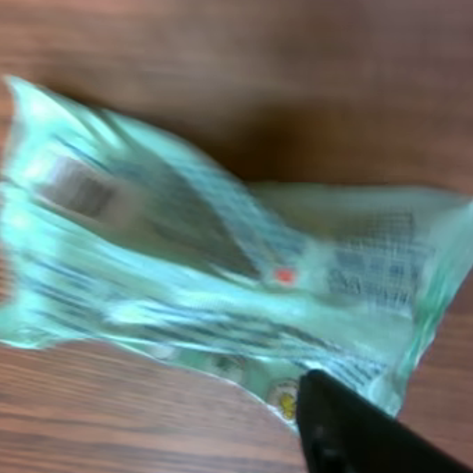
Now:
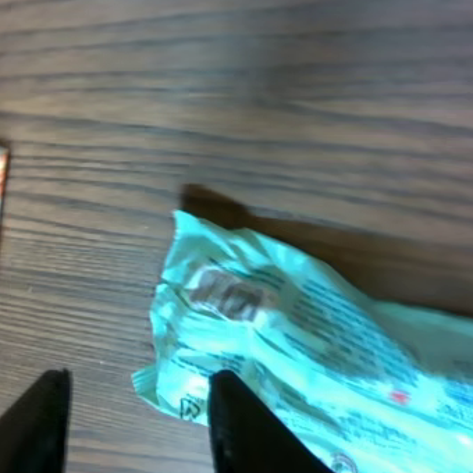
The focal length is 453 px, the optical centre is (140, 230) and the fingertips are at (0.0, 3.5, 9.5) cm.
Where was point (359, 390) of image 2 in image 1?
[239, 280]
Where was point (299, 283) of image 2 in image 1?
[161, 163]
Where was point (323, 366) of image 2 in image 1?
[194, 259]
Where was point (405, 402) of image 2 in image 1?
[293, 280]
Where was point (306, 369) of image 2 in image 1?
[175, 268]
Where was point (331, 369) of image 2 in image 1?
[204, 260]
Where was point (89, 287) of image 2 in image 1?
out of view
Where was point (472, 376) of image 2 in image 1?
[363, 232]
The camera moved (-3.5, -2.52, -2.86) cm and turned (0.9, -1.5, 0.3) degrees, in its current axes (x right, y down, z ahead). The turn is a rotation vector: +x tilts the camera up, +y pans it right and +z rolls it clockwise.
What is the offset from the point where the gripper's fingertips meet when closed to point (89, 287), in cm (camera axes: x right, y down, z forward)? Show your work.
Match in image 1: out of view, so can't triangulate
Depth by eye ~ 18.5 cm
Right of the camera = (x - centre x) * depth / focal length = (89 - 140) * 18.5 / 453 = -2.1 cm
Down from the camera = (y - centre y) * depth / focal length = (287 - 230) * 18.5 / 453 = 2.3 cm
From the fingertips = (right, down, depth) - fingertips = (-2.1, 2.3, 18.5) - (0.0, 3.5, 9.5) = (-2.1, -1.2, 9.0) cm
Between the fingers? no
